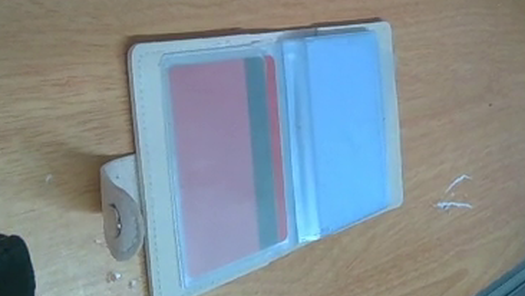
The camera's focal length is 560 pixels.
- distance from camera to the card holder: 24.8 cm
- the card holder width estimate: 10.1 cm
